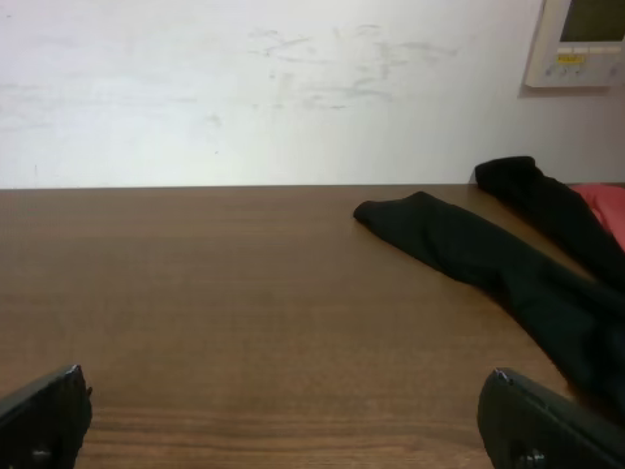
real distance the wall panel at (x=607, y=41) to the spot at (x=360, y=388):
552 millimetres
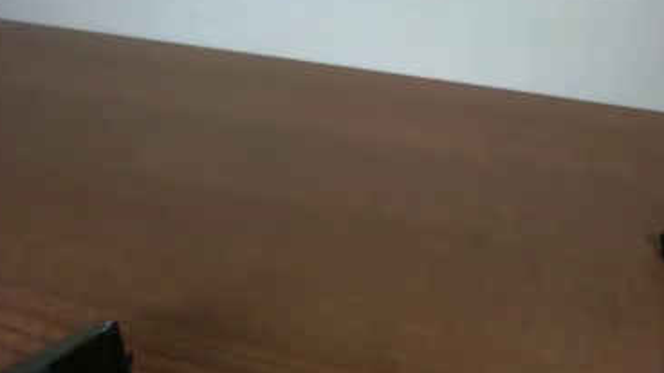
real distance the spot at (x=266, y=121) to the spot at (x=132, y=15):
258 millimetres
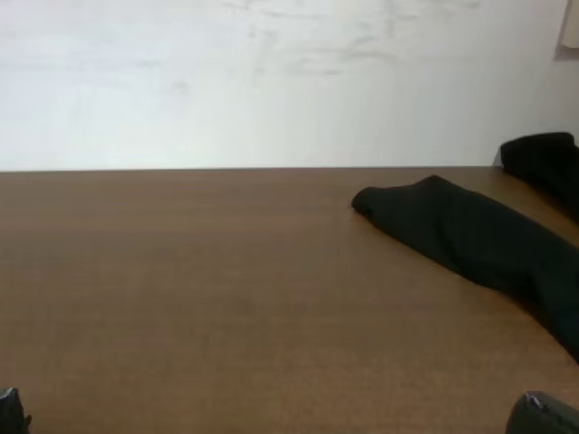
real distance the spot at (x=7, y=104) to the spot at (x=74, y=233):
203 millimetres
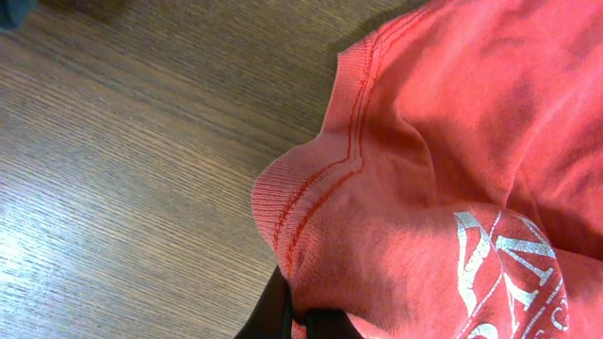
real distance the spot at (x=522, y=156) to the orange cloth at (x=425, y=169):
62 millimetres
